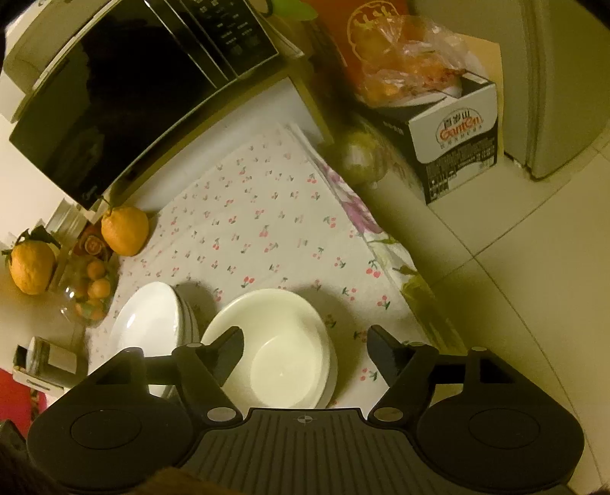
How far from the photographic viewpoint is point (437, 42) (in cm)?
35.9

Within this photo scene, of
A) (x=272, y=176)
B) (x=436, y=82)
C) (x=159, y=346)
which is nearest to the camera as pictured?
(x=159, y=346)

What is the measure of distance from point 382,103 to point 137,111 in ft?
1.469

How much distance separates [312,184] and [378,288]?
0.536 feet

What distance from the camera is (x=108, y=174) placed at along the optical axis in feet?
1.283

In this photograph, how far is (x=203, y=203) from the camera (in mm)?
439

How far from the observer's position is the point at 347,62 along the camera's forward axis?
0.496 m

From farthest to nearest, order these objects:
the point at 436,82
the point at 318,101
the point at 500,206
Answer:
the point at 318,101 > the point at 500,206 > the point at 436,82

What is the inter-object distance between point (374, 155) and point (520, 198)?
37.9 centimetres

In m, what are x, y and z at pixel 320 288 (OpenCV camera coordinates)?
(0.013, 0.023, 0.260)

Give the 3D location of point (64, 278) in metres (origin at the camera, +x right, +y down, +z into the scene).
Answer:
(-0.423, 0.028, 0.367)

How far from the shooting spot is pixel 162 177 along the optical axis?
0.483 meters

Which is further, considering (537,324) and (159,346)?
(537,324)

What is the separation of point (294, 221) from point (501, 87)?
0.539 meters

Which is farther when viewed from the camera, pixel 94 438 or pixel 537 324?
pixel 537 324

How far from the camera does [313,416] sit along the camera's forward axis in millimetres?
57

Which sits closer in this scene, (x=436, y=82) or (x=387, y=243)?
(x=387, y=243)

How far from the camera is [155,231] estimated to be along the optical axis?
18.69 inches

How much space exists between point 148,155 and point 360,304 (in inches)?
18.99

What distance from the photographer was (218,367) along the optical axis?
9.8 cm

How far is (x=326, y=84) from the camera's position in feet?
2.177

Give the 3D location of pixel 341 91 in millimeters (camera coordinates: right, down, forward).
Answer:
(94, -442, 638)

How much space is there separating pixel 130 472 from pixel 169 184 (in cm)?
55.5
